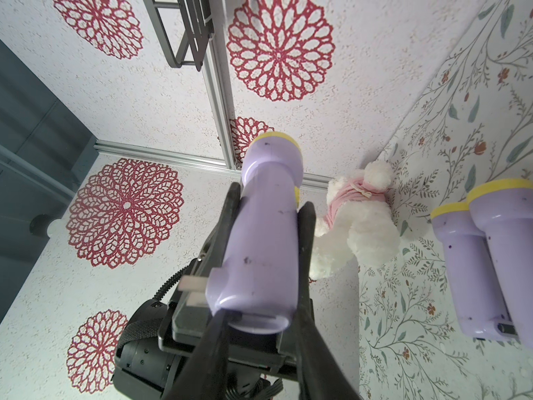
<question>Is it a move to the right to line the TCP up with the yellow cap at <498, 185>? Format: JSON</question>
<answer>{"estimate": true}</answer>
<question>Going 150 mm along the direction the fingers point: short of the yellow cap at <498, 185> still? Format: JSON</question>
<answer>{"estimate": false}</answer>
